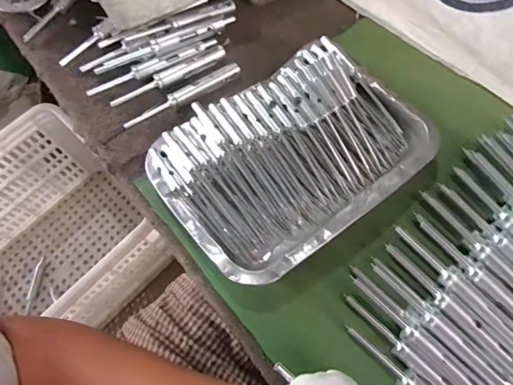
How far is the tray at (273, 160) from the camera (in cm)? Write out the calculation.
Edge pixels: (191, 237), (385, 87)
True span ≈ 24.3 cm
Apparent span = √((385 - 191)² + (237 - 87)²) = 245 px
Focal length ≈ 380 px
Depth = focal length · true span / apparent span = 380 · 24.3 / 245 = 37.7 cm
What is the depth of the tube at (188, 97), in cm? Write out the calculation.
Edge pixels: (123, 127), (239, 67)
True span ≈ 14.9 cm
Apparent span = √((239 - 123)² + (127 - 67)²) = 131 px
Depth = focal length · true span / apparent span = 380 · 14.9 / 131 = 43.2 cm
